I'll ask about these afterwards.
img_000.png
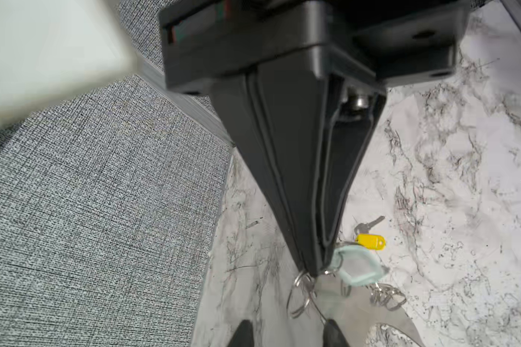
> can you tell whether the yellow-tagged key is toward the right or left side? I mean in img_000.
right
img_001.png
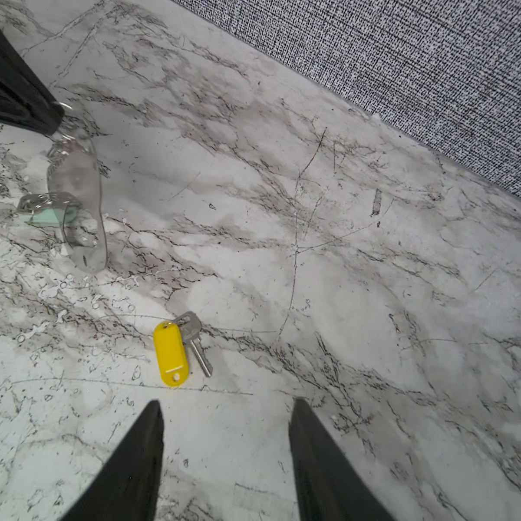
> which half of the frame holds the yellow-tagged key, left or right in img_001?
left
